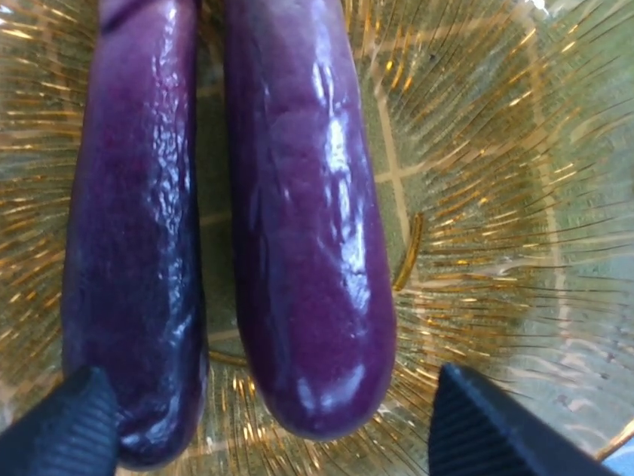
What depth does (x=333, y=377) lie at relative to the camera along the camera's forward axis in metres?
0.183

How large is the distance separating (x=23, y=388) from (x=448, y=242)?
146 mm

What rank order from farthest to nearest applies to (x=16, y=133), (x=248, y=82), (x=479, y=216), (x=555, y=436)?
(x=479, y=216), (x=16, y=133), (x=248, y=82), (x=555, y=436)

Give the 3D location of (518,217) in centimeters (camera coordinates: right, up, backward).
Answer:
(6.5, 0.7, -22.7)

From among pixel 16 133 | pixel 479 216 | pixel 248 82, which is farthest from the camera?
pixel 479 216

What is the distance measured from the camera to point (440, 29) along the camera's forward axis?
0.208 meters

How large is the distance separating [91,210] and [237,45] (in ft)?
0.186

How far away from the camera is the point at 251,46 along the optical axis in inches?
6.76

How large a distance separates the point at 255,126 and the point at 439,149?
7.0cm

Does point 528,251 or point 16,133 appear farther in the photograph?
point 528,251

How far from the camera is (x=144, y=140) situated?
0.171 meters

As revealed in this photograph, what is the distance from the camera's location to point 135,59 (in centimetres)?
16.9

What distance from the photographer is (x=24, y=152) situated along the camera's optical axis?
20.2 centimetres

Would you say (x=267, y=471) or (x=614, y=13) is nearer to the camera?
(x=614, y=13)

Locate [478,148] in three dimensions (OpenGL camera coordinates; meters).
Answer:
(0.051, 0.028, -0.220)

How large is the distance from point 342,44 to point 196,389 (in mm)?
101

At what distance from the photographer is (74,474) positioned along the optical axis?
0.092 meters

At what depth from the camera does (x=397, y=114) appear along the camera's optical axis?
0.705 feet

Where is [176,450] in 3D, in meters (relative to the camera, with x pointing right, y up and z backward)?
(-0.039, -0.059, -0.187)

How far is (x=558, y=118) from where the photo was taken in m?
0.217

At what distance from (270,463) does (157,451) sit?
63 millimetres

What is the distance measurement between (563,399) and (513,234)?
2.22 inches

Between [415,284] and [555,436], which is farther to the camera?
[415,284]
